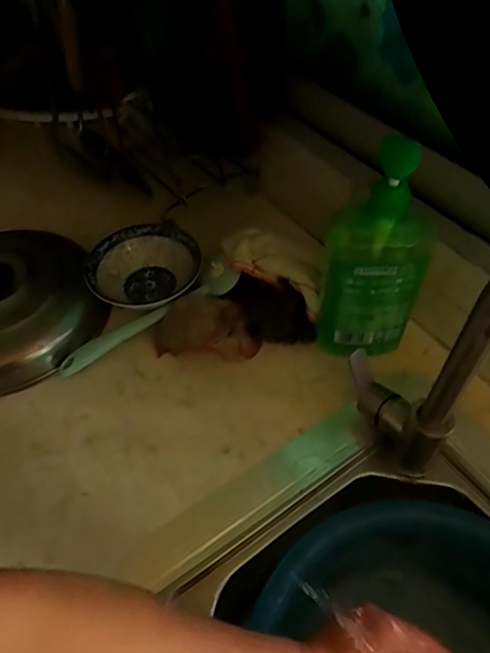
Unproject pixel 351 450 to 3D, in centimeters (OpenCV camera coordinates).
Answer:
(11.4, 13.3, 51.4)

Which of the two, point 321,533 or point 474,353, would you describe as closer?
point 474,353

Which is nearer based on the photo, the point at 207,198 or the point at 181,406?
the point at 181,406

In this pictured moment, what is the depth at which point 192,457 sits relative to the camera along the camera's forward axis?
509 millimetres

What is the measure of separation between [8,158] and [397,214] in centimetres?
71.4

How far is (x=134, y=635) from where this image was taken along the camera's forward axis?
0.280 m

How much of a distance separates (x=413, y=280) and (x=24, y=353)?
1.462 feet

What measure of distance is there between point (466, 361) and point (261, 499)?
0.243 metres

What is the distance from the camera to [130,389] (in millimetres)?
566

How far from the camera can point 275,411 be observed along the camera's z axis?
54.2cm

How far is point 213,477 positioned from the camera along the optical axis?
499mm

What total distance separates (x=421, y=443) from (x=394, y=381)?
0.387ft

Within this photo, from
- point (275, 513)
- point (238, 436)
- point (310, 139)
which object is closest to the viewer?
point (275, 513)

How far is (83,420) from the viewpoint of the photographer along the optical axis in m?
0.543

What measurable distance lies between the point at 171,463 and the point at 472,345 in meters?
0.319

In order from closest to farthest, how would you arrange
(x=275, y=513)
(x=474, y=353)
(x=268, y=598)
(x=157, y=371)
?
(x=474, y=353), (x=268, y=598), (x=275, y=513), (x=157, y=371)

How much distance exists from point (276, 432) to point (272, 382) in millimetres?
64

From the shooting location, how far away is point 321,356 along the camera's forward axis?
22.70 inches

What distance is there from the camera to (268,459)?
509mm

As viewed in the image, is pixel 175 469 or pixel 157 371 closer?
pixel 175 469

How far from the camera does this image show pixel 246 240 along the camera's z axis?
59.6 centimetres

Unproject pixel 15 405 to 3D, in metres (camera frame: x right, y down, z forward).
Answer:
(-0.266, 0.092, 0.557)

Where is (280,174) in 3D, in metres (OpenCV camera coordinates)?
(0.054, -0.233, 0.735)
